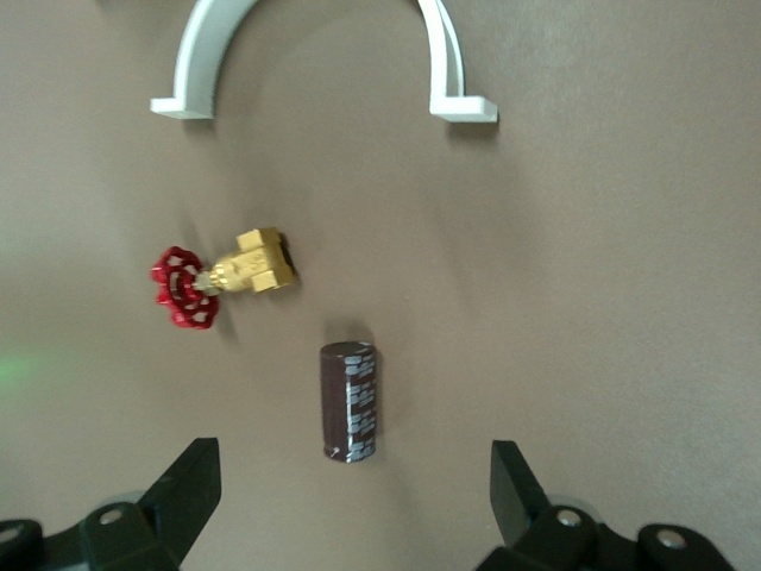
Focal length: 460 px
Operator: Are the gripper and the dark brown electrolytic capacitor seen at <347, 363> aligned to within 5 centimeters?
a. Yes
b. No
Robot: a
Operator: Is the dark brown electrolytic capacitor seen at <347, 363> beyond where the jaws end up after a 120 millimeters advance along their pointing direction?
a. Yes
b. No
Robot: b
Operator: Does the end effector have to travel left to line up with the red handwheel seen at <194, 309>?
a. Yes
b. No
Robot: a
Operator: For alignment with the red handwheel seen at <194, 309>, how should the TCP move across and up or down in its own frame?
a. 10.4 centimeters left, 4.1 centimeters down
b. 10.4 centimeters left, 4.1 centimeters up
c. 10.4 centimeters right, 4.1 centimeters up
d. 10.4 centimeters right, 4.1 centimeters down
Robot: b
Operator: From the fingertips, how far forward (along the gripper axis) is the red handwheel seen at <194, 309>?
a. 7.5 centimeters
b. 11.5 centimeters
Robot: b
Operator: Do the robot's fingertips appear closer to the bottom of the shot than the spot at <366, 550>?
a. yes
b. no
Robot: b
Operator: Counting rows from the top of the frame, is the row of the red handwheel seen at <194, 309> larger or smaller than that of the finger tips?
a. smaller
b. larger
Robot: a
